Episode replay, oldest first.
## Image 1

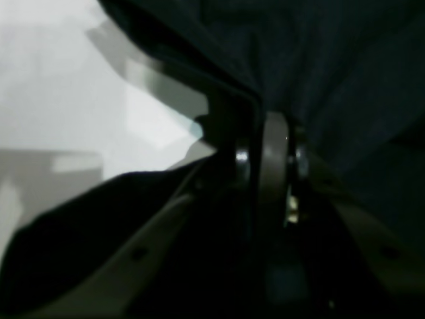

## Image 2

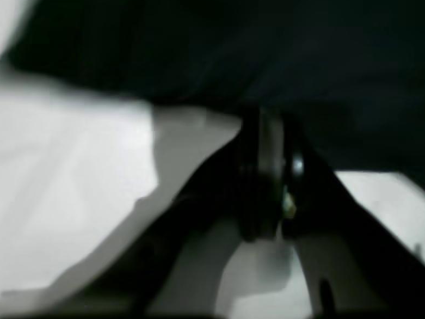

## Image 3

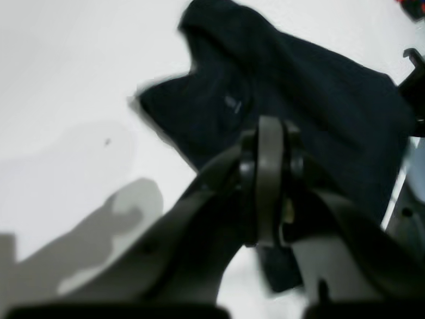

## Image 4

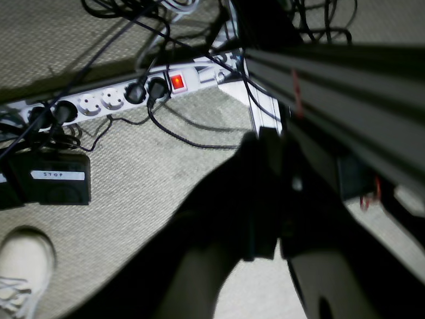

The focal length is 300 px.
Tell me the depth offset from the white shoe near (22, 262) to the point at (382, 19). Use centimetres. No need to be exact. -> -20
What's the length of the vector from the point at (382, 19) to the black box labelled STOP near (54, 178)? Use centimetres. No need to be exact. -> 91
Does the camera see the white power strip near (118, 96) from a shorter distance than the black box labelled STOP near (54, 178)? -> Yes
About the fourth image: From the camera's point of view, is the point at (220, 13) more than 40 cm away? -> Yes
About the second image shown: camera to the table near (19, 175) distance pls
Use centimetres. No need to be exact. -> 10
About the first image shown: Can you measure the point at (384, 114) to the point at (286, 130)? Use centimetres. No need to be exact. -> 8
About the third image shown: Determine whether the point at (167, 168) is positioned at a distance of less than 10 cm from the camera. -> No
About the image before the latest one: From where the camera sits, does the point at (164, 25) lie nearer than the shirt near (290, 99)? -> Yes
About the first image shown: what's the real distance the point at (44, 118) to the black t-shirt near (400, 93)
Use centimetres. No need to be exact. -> 17
